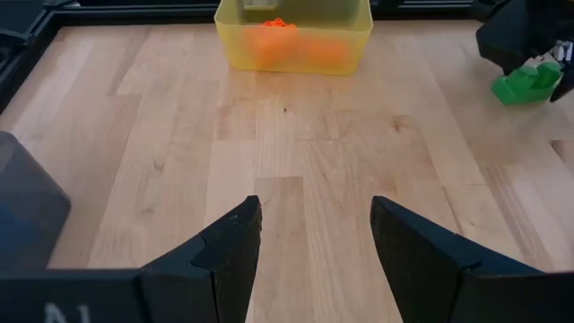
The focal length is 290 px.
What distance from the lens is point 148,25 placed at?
438mm

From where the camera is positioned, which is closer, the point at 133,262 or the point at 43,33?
the point at 133,262

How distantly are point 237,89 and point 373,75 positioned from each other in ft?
0.583

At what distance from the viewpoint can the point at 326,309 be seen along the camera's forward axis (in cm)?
22.5

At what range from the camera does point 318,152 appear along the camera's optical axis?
0.309m

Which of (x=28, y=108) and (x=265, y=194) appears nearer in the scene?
(x=265, y=194)

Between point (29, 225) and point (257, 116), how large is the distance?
225 millimetres

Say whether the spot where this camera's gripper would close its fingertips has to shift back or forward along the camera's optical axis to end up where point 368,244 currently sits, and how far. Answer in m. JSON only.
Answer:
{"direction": "forward", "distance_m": 0.145}

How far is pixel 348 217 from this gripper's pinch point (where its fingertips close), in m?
0.167

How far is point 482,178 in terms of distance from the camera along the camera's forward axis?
29.3 centimetres

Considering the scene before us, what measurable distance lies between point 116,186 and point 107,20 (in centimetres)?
30.2

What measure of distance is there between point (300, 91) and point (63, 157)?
0.886 ft

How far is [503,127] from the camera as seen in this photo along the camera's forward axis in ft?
1.089

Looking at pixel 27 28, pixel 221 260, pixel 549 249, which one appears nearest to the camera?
pixel 221 260

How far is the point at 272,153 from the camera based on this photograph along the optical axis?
308 millimetres

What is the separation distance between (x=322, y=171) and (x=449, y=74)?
0.238 meters

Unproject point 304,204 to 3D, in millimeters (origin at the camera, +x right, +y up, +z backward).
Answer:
(14, -37, -275)

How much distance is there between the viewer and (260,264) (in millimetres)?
244

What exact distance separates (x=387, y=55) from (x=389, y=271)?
380mm

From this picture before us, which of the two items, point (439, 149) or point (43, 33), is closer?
point (439, 149)

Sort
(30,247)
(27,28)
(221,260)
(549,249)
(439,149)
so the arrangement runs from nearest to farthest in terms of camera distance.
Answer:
(221,260)
(30,247)
(549,249)
(439,149)
(27,28)

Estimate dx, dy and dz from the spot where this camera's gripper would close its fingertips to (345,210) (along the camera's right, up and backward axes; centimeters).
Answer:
(4.3, -2.4, -16.3)

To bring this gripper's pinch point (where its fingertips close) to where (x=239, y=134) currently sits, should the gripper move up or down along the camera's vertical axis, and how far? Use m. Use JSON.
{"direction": "up", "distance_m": 0.053}

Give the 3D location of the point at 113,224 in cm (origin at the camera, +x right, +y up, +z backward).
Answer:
(-15.9, -5.4, -26.1)

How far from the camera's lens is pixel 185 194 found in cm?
27.9

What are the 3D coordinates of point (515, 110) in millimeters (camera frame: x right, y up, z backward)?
(273, 65, -348)

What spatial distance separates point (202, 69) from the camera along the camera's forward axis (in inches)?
15.06
